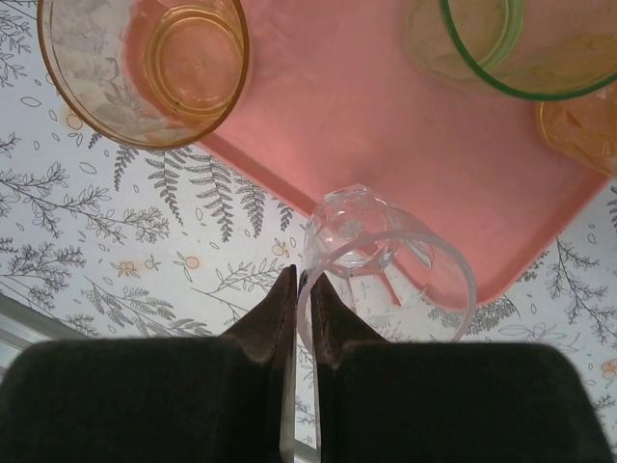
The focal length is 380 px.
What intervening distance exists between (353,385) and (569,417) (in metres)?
0.021

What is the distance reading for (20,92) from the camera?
0.692 ft

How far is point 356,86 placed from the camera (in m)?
0.211

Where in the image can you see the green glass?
(521, 48)

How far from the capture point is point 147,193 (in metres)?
0.231

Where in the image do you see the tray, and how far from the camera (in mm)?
(337, 116), 216 mm

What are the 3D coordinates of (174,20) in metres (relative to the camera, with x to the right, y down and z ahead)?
(-0.071, -0.110, 0.197)

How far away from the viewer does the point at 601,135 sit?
0.716ft

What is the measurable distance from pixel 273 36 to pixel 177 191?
105 mm

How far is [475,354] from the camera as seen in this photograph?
34 millimetres

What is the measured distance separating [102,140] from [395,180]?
17.5cm

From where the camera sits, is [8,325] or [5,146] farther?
[8,325]

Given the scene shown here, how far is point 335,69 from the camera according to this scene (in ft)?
0.684

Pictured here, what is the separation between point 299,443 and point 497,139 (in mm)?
261

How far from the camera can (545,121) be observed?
21.9 centimetres

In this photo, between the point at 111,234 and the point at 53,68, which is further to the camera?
the point at 111,234

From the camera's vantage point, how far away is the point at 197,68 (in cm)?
20.6

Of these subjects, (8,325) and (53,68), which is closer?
(53,68)

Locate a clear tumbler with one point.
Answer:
(359, 231)

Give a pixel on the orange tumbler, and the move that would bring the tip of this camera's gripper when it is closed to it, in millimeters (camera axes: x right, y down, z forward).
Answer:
(145, 68), offset (-87, -106, 52)

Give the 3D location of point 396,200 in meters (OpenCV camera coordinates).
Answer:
(0.053, -0.018, 0.233)
